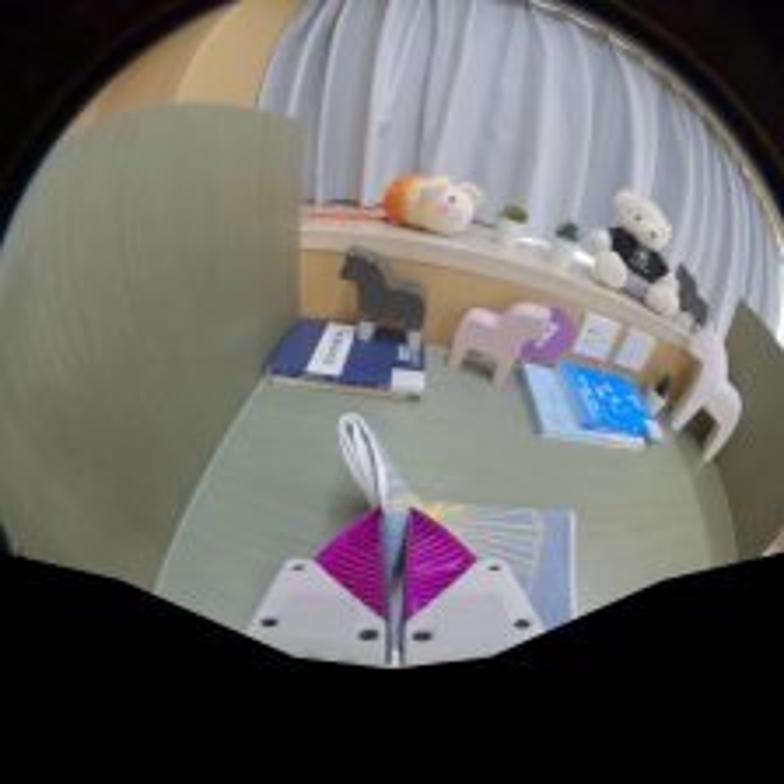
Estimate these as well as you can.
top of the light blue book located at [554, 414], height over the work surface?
16 mm
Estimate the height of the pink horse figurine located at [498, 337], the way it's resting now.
139 mm
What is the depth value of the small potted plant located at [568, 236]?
464 mm
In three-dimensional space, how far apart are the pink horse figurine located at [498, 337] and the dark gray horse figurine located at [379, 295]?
197 mm
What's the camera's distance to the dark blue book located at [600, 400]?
470 mm
